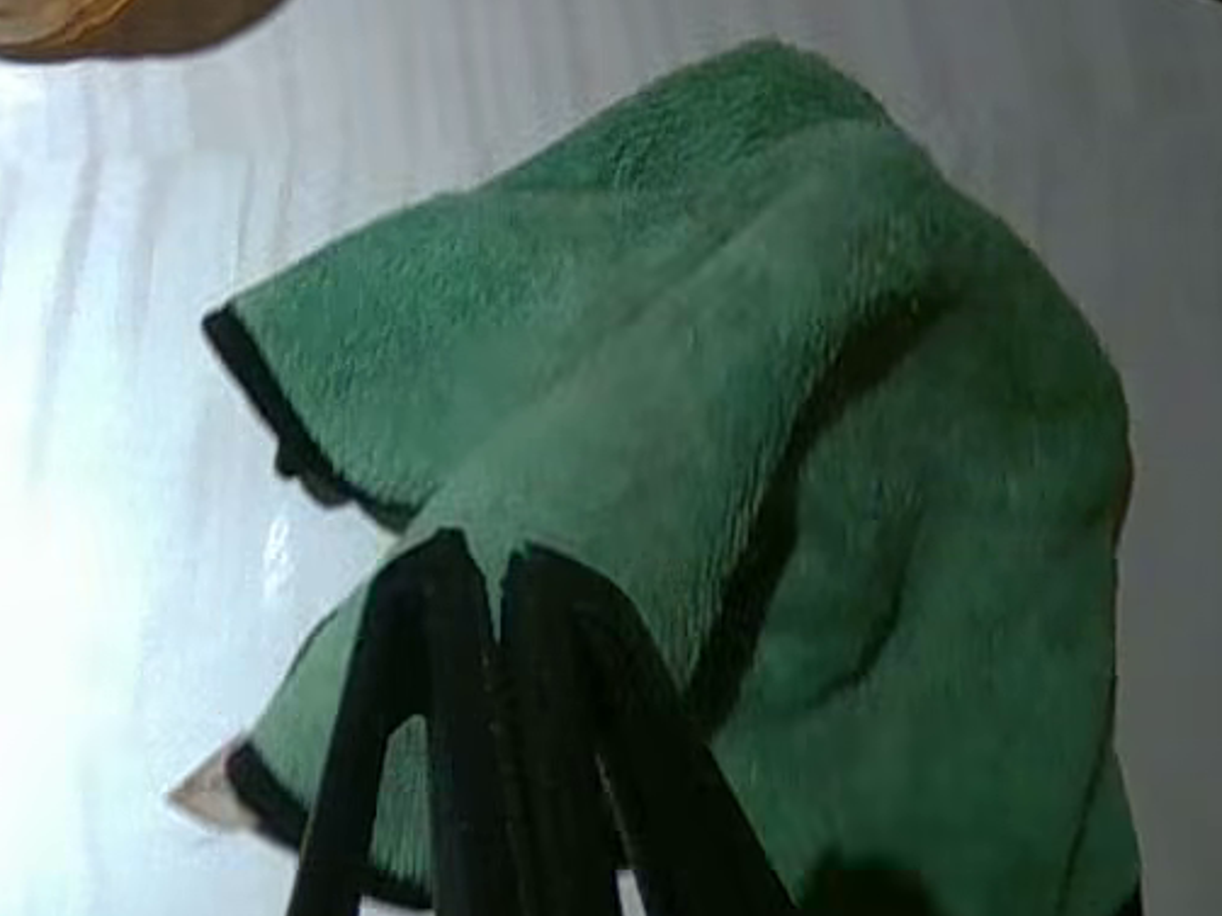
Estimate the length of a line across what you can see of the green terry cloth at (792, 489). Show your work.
Physical size: about 17.1 cm
Edges: (478, 190), (1125, 807)
Size in the image = sqrt((1125 - 478)^2 + (807 - 190)^2) = 894 px
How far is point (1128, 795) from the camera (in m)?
0.302
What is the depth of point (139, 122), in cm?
35.6
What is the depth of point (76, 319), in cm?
35.1
